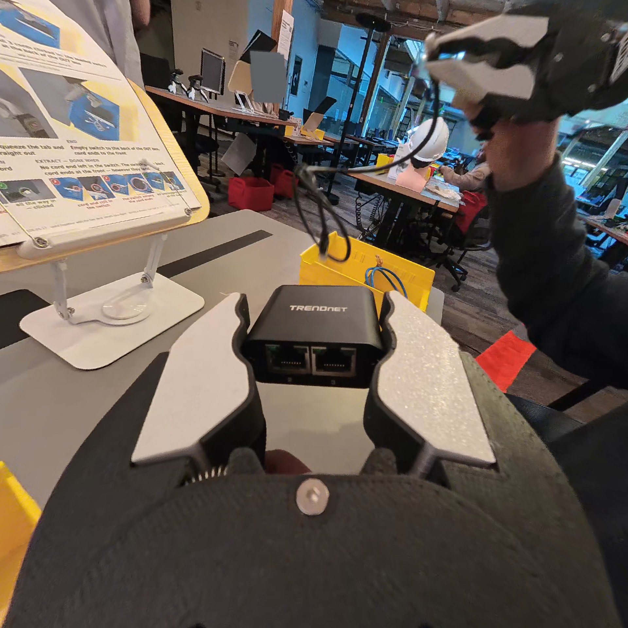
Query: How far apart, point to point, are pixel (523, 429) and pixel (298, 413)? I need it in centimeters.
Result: Somewhere around 35.2 centimeters.
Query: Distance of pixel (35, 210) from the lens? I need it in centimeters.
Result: Maybe 28.5 centimeters.
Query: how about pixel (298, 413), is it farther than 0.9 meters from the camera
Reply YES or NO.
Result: NO
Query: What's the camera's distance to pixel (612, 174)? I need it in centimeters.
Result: Depth: 494.9 centimeters.
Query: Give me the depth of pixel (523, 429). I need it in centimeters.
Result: About 6.4 centimeters.
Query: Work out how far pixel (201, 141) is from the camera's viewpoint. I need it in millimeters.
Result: Its depth is about 2575 millimeters.
